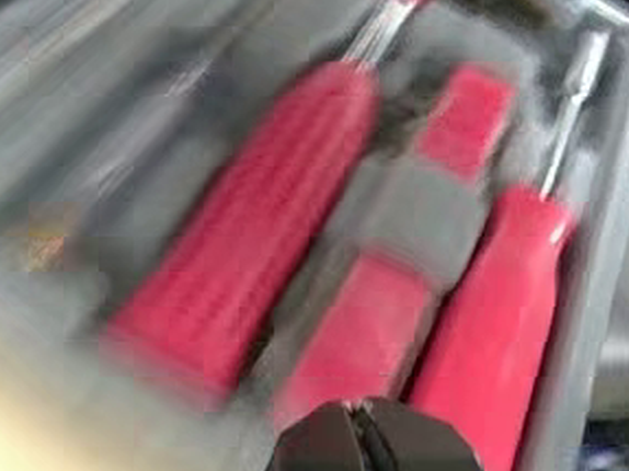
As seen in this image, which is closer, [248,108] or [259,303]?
[259,303]

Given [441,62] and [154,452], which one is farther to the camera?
[441,62]

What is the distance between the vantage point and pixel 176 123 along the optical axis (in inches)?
7.26

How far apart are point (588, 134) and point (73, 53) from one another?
0.14m

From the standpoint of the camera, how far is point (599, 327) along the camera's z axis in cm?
19.8

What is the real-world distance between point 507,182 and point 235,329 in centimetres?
8.7

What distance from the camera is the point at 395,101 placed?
0.21m

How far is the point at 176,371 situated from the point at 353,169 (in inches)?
2.76

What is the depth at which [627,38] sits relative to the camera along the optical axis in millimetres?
264

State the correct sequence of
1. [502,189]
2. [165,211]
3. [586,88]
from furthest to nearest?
1. [586,88]
2. [502,189]
3. [165,211]

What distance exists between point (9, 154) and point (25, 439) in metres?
0.05

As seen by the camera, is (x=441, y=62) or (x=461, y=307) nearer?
(x=461, y=307)

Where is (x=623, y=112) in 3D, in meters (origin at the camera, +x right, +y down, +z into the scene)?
(0.085, -0.033, 0.245)

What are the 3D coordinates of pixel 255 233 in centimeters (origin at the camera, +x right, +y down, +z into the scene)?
(-1.1, 0.0, 16.8)

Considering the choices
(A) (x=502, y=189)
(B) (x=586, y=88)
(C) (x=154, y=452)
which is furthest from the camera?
(B) (x=586, y=88)

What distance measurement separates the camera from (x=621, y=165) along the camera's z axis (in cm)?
23.3

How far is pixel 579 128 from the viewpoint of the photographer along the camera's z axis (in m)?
0.24

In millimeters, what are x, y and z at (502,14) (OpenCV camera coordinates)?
(55, -64, 263)

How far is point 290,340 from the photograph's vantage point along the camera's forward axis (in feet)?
0.52

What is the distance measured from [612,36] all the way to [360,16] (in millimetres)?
81

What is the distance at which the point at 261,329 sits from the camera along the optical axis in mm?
158

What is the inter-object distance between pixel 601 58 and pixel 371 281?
12.6 cm

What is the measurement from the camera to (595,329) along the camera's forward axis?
0.20 metres
